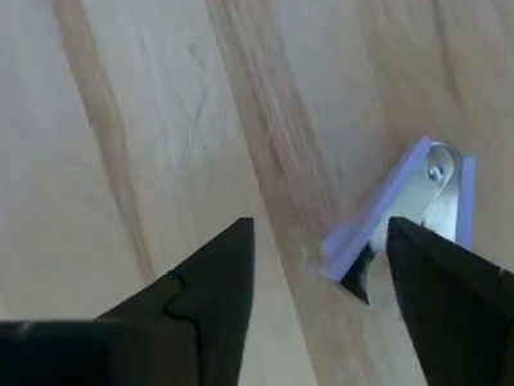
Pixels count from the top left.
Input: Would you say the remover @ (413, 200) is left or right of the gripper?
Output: right
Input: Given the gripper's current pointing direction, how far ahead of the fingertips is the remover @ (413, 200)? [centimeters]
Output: 1.4
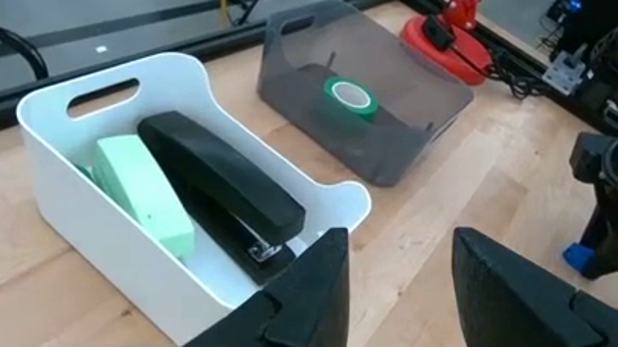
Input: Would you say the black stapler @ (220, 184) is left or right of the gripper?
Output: left
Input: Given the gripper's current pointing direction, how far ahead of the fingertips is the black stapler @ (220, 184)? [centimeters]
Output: 21.2
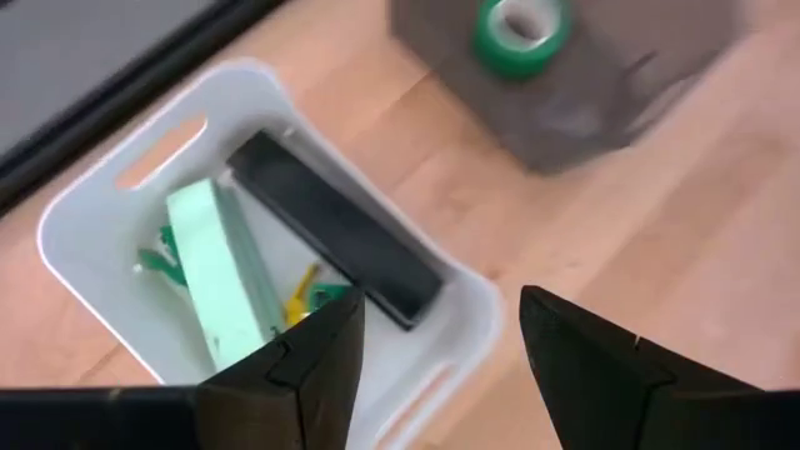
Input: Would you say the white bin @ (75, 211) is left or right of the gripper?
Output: left
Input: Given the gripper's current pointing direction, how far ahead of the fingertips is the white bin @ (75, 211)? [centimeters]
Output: 9.4
